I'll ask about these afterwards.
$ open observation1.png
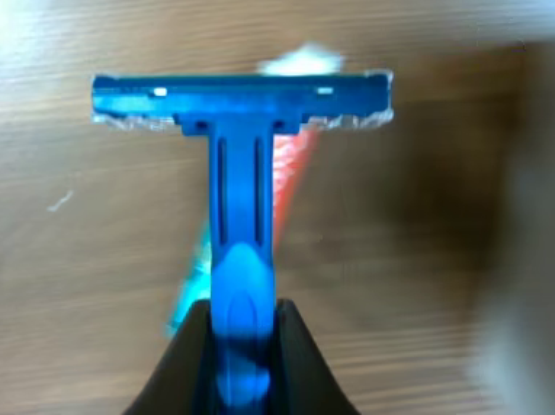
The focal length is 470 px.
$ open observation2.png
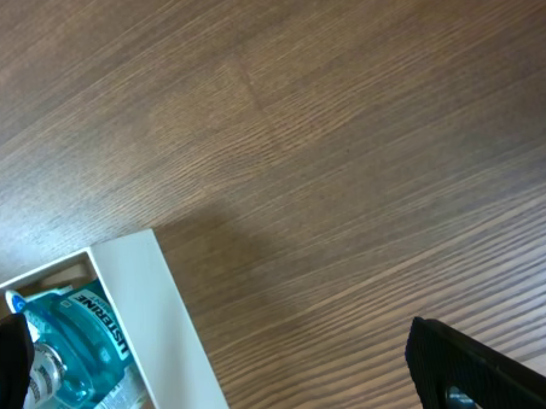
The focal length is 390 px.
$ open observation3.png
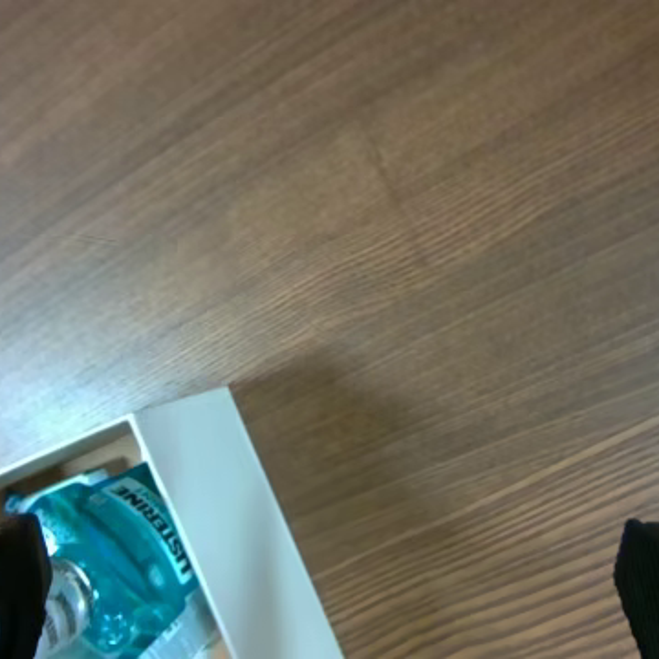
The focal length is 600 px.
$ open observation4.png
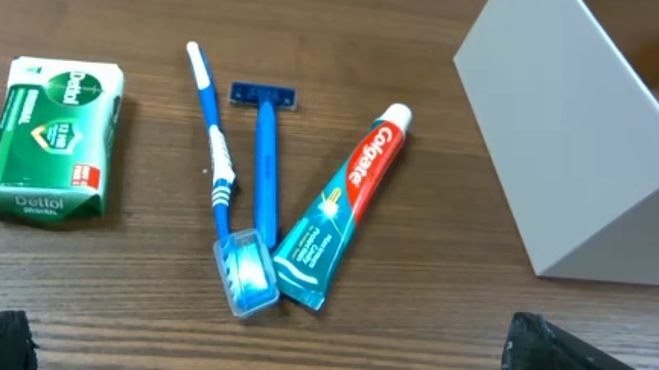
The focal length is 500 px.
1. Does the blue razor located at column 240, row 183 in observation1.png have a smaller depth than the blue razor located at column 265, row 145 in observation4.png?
Yep
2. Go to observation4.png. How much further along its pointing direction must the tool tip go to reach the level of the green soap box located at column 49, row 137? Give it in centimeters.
Approx. 14.0 centimetres
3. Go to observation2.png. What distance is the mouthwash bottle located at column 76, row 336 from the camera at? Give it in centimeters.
Approx. 23.8 centimetres
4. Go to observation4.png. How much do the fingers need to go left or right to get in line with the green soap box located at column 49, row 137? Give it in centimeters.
10.3 centimetres left
